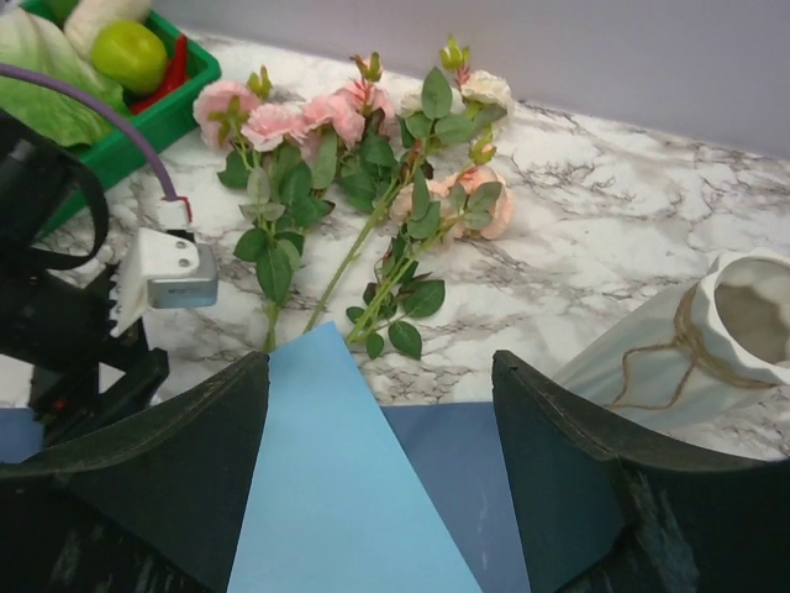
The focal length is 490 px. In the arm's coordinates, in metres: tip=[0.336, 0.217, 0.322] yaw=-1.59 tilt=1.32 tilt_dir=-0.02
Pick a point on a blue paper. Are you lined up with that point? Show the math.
Blue paper: pixel (341, 519)
Going straight down, the gripper lands at: (388, 471)
Gap right in the image ≈ -0.040 m
Gap up in the image ≈ -0.038 m
Image right, in the arm's axes = (cos(yaw), sin(yaw)) = (cos(-1.59), sin(-1.59)) = (-0.019, -1.000)
Image up, in the arm's axes = (-sin(yaw), cos(yaw)) = (1.000, -0.019)
Move = gap right × image right + gap up × image up = -0.040 × (-0.019, -1.000) + (-0.038) × (1.000, -0.019) = (-0.037, 0.041) m
New position = tip + move = (0.336, 0.217) + (-0.037, 0.041) = (0.299, 0.258) m
Distance to move = √((-0.037)² + 0.041²) = 0.055 m
Lined up (within 0.02 m)? 0.055 ≥ 0.02, so no
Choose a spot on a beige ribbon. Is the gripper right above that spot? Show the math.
Beige ribbon: pixel (686, 340)
Going straight down, the gripper lands at: (388, 471)
Gap right in the image ≈ 0.158 m
Gap up in the image ≈ 0.042 m
Image right, in the arm's axes = (cos(yaw), sin(yaw)) = (cos(-1.59), sin(-1.59)) = (-0.019, -1.000)
Image up, in the arm's axes = (-sin(yaw), cos(yaw)) = (1.000, -0.019)
Move = gap right × image right + gap up × image up = 0.158 × (-0.019, -1.000) + 0.042 × (1.000, -0.019) = (0.039, -0.159) m
New position = tip + move = (0.336, 0.217) + (0.039, -0.159) = (0.375, 0.058) m
Distance to move = √(0.039² + (-0.159)²) = 0.164 m
Lined up (within 0.02 m)? 0.164 ≥ 0.02, so no
